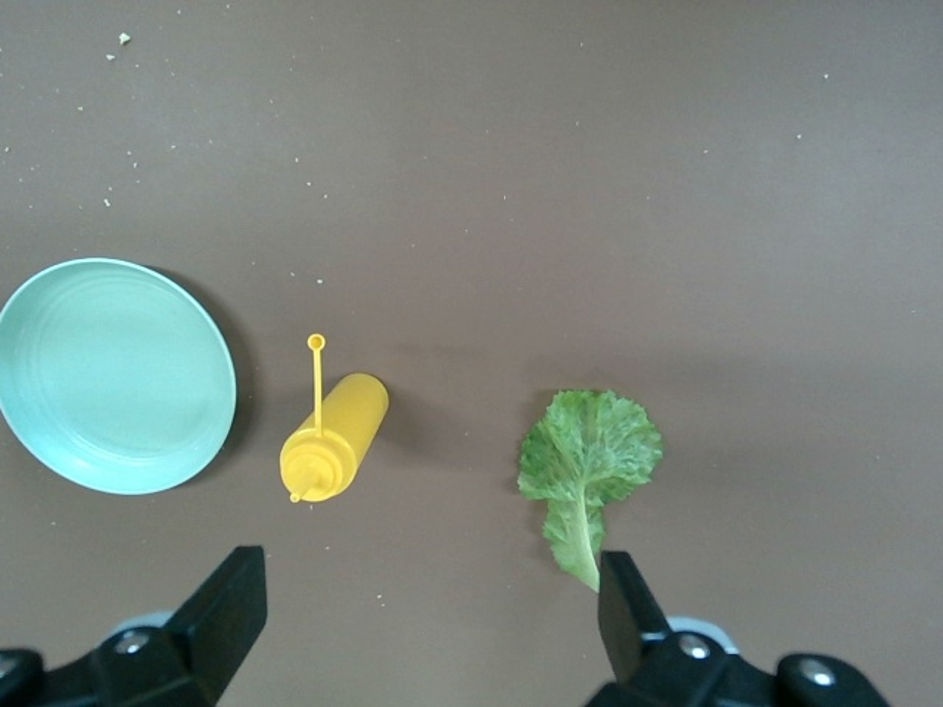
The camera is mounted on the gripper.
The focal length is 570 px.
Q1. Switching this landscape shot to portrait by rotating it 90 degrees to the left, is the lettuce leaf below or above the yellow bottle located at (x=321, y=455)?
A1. above

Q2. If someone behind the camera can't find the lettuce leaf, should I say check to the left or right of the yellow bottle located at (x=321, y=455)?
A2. right

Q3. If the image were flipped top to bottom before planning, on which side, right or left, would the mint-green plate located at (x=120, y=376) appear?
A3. left

